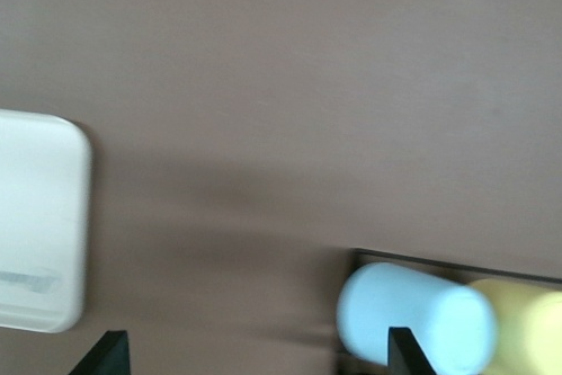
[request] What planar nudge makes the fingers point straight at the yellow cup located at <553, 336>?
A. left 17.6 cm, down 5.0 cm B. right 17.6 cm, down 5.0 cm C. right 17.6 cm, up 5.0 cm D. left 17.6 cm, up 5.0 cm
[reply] B
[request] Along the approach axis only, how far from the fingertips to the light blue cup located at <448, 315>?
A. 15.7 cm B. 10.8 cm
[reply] B
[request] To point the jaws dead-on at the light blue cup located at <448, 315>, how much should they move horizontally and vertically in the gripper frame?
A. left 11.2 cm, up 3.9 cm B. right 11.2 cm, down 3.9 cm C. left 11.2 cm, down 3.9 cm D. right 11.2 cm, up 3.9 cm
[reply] B
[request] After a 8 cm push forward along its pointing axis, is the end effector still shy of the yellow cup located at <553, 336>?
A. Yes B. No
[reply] A
